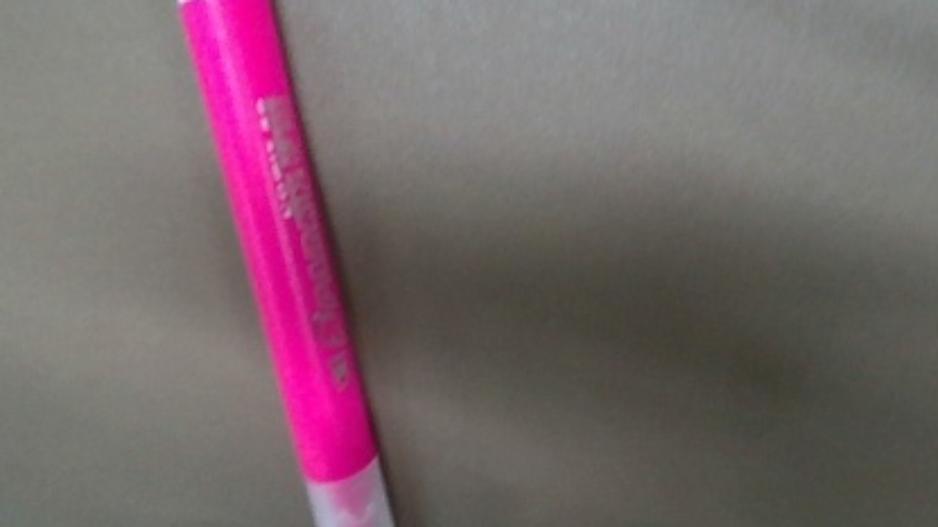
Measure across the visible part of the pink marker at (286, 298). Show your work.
Actual span ≈ 1.6 cm
Endpoints: (258, 306), (339, 284)
Span in pixels = √((339 − 258)² + (306 − 284)²) = 84 px
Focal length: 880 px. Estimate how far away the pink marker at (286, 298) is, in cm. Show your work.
Distance from the camera = focal length × actual span / span in pixels = 880 × 1.6 / 84 = 16.8 cm
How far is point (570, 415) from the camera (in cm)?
17.8
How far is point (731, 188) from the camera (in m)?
0.163
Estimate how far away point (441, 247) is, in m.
0.172
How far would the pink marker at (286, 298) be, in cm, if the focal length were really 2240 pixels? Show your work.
Distance from the camera = focal length × actual span / span in pixels = 2240 × 1.6 / 84 = 42.7 cm
